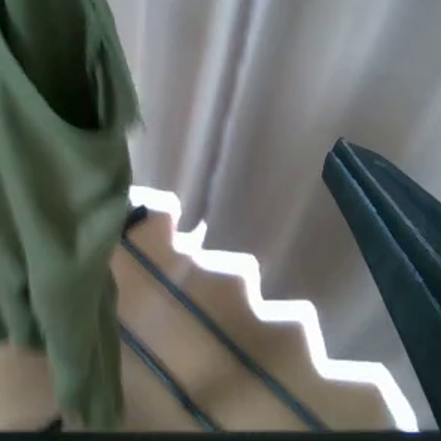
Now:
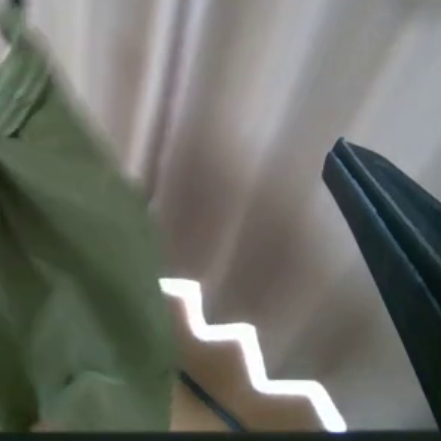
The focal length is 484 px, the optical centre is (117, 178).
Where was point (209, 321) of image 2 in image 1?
[266, 297]
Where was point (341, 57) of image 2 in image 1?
[434, 8]
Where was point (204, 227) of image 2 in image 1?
[268, 200]
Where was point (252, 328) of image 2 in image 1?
[312, 306]
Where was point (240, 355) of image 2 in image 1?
[302, 337]
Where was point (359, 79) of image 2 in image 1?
out of view
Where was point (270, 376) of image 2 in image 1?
[334, 357]
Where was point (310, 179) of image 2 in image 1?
[390, 147]
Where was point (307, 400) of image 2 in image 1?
[374, 384]
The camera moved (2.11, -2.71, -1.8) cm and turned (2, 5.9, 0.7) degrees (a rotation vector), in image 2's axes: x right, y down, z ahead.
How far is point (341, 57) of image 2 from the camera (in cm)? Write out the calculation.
In image 1: (434, 8)
Lens distortion: too large to triangulate
Estimated depth ≈ 62.0 cm
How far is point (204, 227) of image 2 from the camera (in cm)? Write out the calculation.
In image 1: (268, 200)
Lens distortion: small
With the camera's turn undone = (268, 200) rotated by (-2, -5.9, -0.7) degrees = (215, 215)
Shift in y = 215 − 227 = -12 px
Pixels from centre = 215 − 178 = 37 px
Depth = (focal length × move down − pixels from centre × move ahead) / shift = (484 × (-2.71) − 37 × (-1.8)) / (-12) = (-1311.64 − (-66.6)) / (-12) = -1245.04 / (-12) = 103.8 cm
